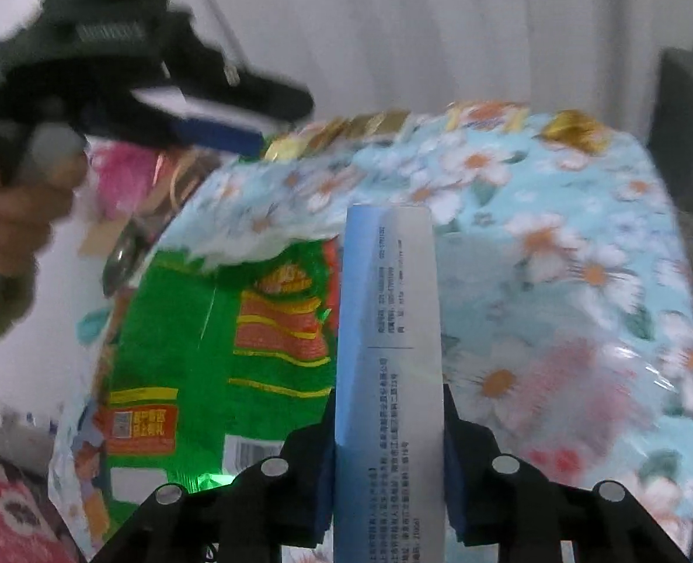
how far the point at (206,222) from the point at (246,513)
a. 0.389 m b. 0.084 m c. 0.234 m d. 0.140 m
a. 0.389 m
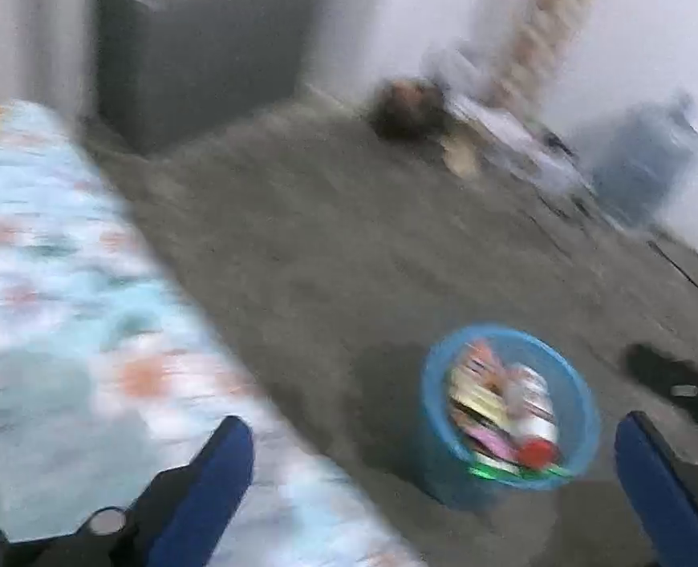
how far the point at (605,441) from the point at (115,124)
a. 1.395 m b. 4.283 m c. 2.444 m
a. 1.395 m
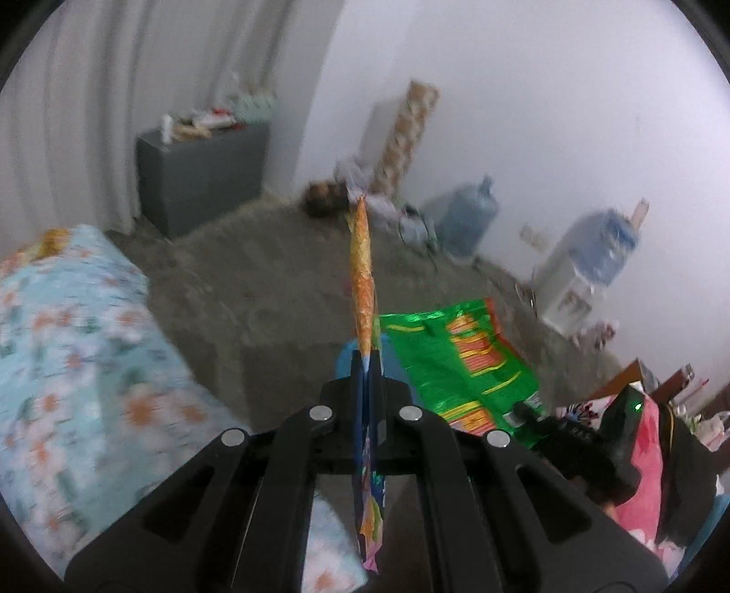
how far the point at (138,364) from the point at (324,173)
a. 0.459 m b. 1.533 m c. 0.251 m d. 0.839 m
b. 1.533 m
